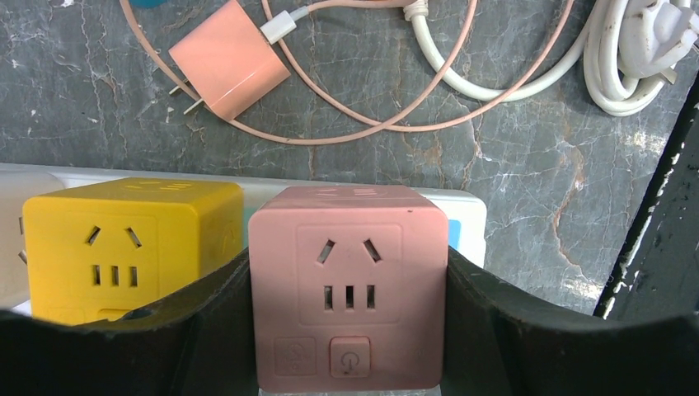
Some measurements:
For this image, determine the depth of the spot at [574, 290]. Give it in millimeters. 228 millimeters
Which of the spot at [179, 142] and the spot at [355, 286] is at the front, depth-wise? the spot at [355, 286]
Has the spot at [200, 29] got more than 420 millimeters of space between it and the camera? no
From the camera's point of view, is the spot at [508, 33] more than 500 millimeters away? no
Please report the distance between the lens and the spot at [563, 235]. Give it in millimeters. 221 millimeters
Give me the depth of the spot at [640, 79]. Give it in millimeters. 189 millimeters
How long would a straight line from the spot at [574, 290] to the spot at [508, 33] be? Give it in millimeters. 164 millimeters
